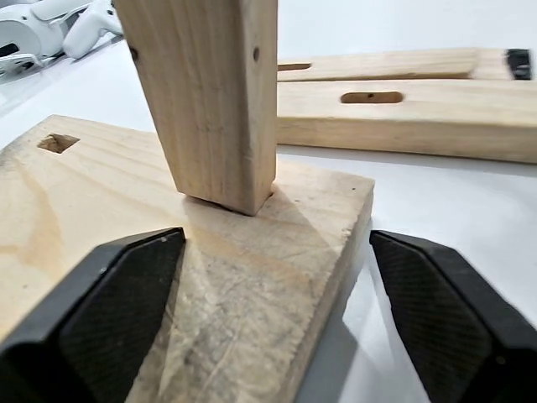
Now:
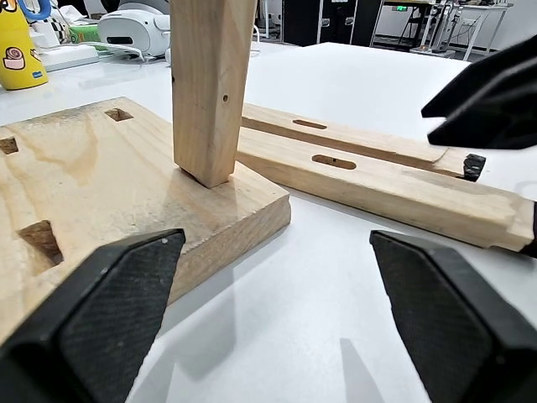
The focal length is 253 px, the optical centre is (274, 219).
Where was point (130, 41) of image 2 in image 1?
[15, 48]
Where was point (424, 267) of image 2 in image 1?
on the gripper
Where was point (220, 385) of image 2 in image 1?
out of view
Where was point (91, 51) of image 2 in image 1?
out of view
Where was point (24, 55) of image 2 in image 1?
out of view
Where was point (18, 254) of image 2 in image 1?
out of view
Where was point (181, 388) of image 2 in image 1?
out of view
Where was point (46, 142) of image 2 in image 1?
out of view
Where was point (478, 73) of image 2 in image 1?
out of view
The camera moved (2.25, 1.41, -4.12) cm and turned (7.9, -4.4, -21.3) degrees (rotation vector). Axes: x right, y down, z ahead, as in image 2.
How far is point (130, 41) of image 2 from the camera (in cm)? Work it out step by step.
Same point in image 1: (15, 48)
Lens distortion: too large to triangulate
Depth ≈ 50.3 cm
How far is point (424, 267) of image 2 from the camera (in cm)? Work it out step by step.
Same point in image 1: it moves with the camera, so can't triangulate
Depth ≈ 6.2 cm
